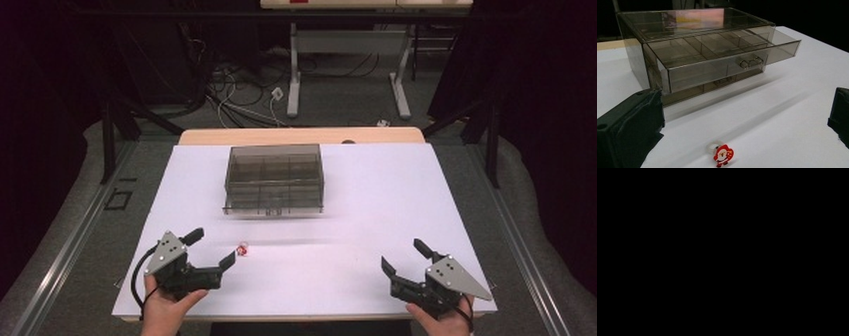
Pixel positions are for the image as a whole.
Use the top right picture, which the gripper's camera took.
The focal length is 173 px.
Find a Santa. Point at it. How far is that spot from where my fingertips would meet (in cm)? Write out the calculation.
Where the fingertips would meet: at (750, 103), depth ≈ 11.4 cm
Santa: at (723, 153), depth ≈ 19.1 cm
Forward = object depth − fingertip depth = 19.1 − 11.4 = 7.7 cm
Right of the fingertips ≈ -2.2 cm
Down from the fingertips ≈ 6.0 cm
Total distance = √(forward² + right² + down²) = √(7.7² + (-2.2)² + 6.0²) = 10.0 cm
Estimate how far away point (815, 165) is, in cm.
21.3
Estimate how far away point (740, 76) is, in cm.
33.5
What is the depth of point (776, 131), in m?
0.250
